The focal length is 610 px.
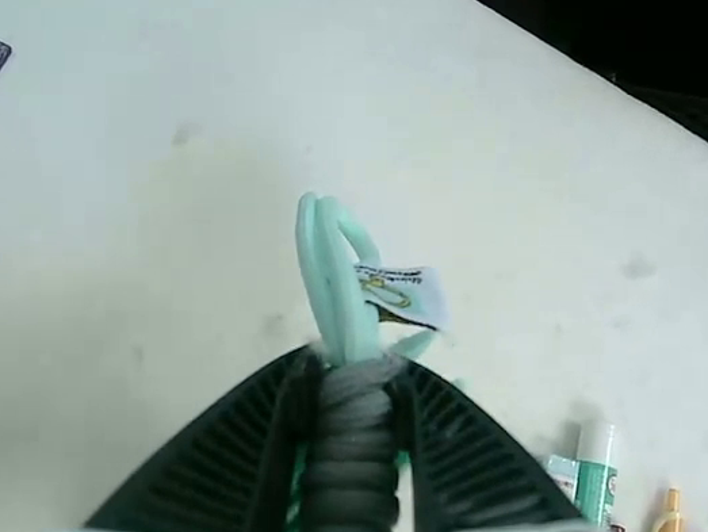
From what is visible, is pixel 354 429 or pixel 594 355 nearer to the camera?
pixel 354 429

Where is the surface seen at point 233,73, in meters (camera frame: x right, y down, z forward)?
(-0.072, -0.116, 0.373)

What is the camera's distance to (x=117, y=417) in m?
0.308

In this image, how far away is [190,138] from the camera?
1.178 ft

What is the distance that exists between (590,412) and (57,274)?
0.288 meters

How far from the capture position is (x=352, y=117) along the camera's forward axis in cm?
36.5

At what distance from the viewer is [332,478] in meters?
0.120

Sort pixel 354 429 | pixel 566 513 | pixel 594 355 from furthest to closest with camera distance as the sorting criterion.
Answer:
pixel 594 355
pixel 354 429
pixel 566 513

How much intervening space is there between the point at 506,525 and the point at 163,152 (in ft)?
1.044

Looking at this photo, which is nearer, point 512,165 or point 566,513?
point 566,513

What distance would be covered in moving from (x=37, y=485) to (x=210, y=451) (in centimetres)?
24.5

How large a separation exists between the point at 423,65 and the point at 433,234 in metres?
0.112

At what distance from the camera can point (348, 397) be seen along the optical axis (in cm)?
12.9

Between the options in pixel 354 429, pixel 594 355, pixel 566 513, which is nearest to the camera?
pixel 566 513

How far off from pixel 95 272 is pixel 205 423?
24.9 cm

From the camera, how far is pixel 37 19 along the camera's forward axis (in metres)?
0.382

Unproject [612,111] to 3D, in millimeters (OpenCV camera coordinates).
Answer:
(157, -94, 365)

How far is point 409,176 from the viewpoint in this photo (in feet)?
1.157

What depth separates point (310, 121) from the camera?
364 millimetres

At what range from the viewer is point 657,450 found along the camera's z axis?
30.5 cm

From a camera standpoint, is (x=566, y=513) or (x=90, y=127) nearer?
(x=566, y=513)

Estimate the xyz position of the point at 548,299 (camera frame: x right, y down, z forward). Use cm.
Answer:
(10.6, 1.8, 32.9)

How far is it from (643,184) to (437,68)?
0.141 metres
